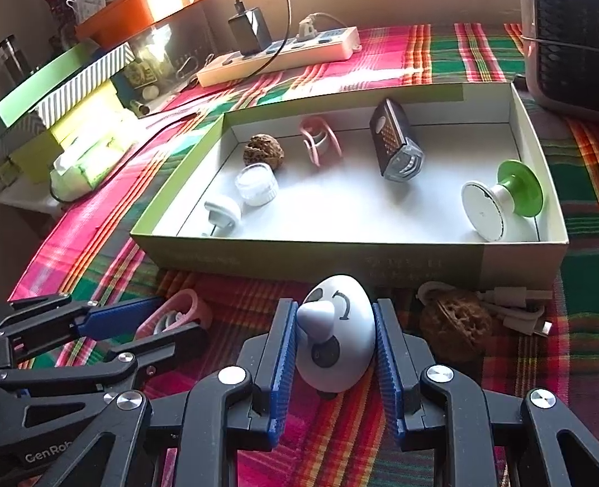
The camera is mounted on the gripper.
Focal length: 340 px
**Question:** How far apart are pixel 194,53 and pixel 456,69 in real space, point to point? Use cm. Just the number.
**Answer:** 52.4

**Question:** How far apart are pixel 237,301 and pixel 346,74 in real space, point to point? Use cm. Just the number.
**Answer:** 28.6

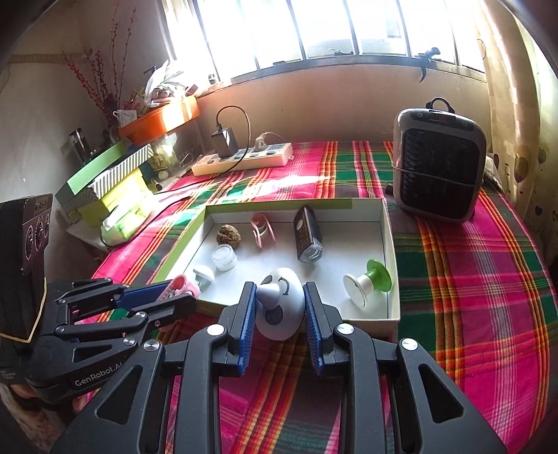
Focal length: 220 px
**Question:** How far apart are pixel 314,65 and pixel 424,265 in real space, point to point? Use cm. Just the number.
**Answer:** 52.1

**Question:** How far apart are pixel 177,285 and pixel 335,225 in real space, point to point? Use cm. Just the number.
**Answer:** 18.7

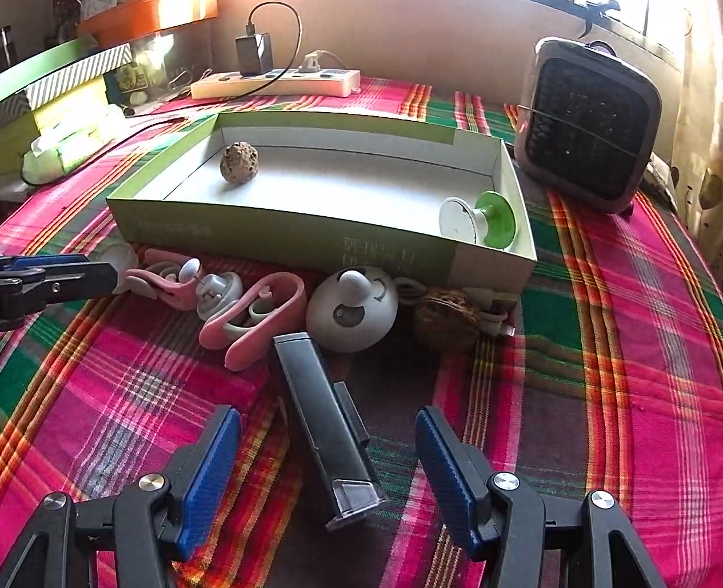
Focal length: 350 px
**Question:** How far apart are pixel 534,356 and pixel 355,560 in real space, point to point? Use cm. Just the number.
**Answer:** 11.7

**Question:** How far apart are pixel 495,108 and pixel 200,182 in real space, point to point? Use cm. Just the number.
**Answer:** 41.7

